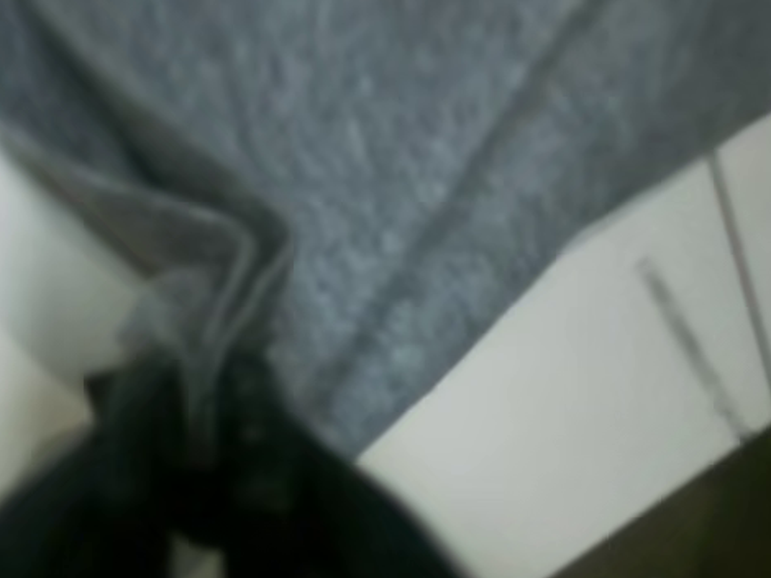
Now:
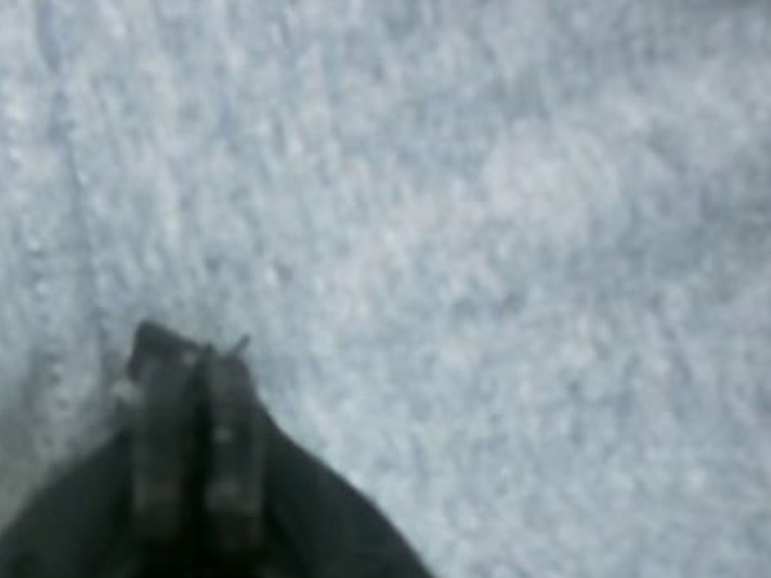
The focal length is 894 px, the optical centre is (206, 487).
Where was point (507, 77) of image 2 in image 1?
out of view
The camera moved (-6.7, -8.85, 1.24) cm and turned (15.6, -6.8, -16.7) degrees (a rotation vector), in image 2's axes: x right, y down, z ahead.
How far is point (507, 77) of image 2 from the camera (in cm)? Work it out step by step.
Match in image 1: out of view, so can't triangulate
Depth by eye ≈ 12.2 cm
